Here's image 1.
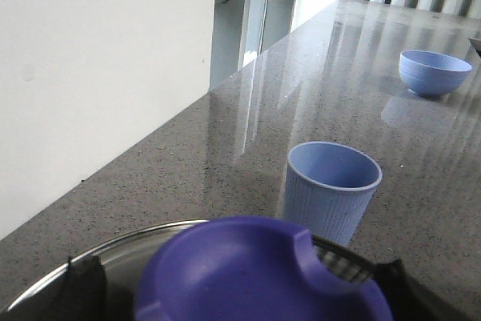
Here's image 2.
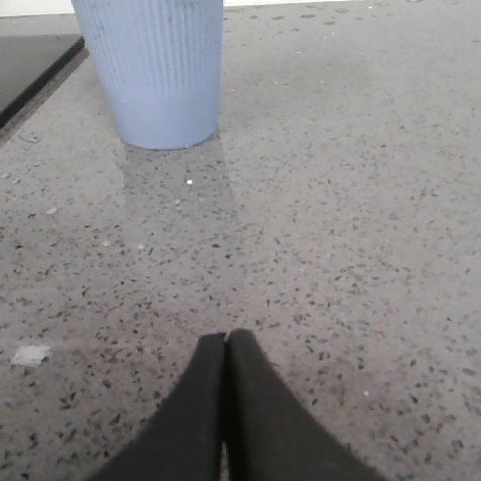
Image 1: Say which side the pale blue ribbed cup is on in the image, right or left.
right
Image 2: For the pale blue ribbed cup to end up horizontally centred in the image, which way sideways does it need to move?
right
